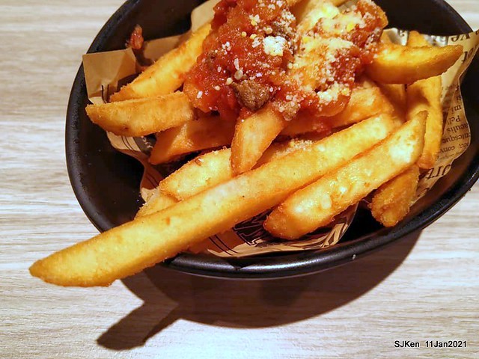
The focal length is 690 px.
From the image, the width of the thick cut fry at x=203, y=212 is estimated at 1.2 cm.
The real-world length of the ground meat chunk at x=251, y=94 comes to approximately 1.3 cm.
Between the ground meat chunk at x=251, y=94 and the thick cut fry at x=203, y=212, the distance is 4.6 cm.
